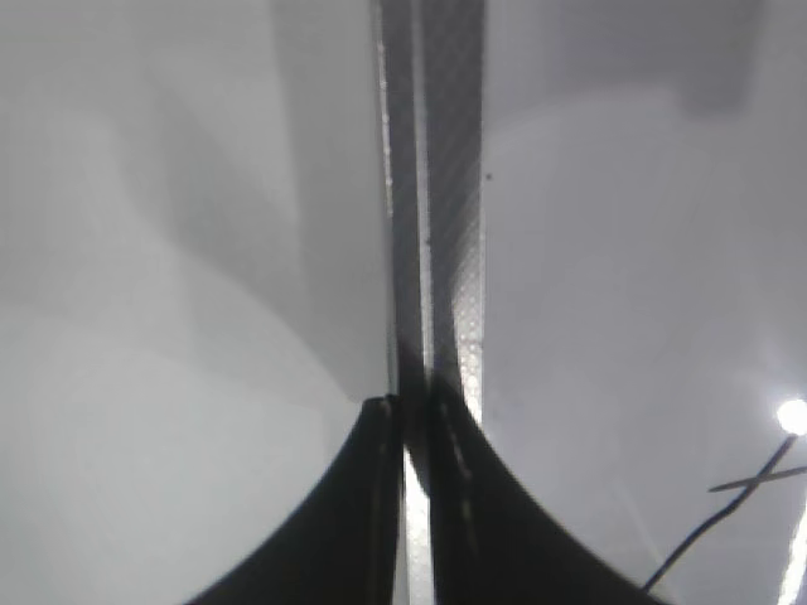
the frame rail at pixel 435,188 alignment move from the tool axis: 0.003 metres to the right; 0.053 metres up
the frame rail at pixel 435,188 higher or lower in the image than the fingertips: higher
